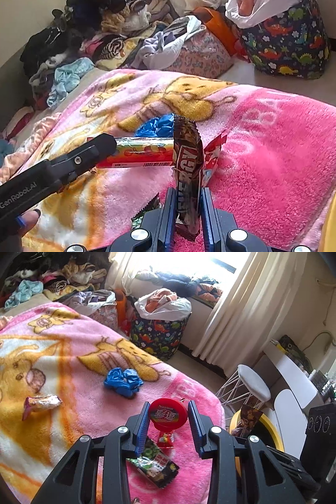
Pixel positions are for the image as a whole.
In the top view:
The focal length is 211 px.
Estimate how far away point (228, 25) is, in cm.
145.6
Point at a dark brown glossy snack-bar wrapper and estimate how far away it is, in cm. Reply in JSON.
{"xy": [188, 171], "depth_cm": 10.8}
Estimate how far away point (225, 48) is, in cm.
144.7
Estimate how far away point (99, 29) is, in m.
1.392
